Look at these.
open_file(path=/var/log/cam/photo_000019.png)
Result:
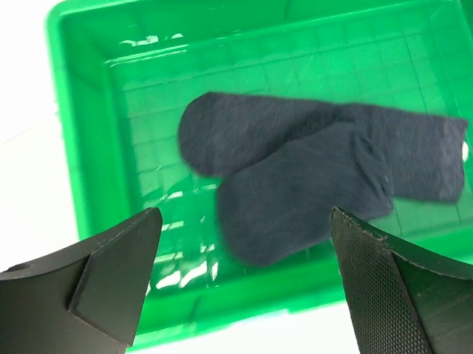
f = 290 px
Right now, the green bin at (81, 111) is 146 millimeters from the gripper tips.
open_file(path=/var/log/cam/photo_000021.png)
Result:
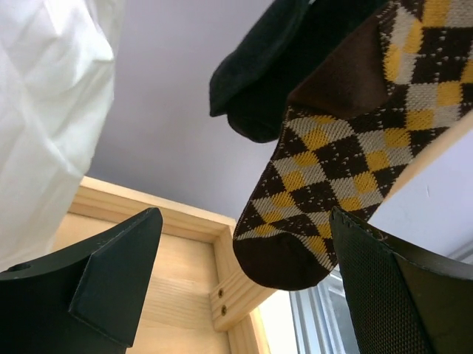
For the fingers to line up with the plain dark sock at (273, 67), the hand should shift 19 millimeters right.
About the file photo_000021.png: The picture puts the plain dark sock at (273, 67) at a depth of 177 millimeters.
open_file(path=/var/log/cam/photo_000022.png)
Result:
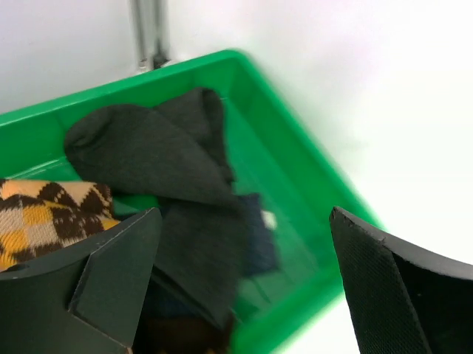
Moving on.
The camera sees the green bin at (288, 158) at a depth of 292 millimeters.
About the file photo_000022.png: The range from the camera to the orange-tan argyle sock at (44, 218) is 162 millimeters.
